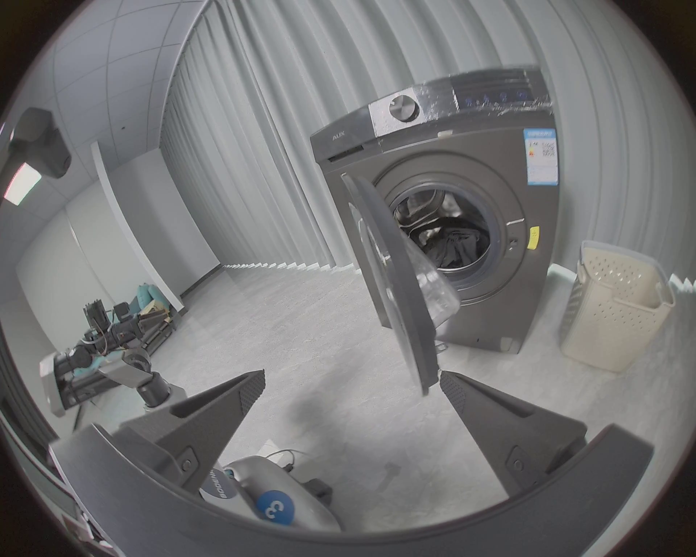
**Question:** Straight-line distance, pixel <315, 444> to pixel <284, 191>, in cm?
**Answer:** 156 centimeters.

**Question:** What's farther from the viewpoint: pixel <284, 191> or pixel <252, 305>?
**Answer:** Pixel <252, 305>.

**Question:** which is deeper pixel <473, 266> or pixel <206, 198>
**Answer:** Pixel <206, 198>.

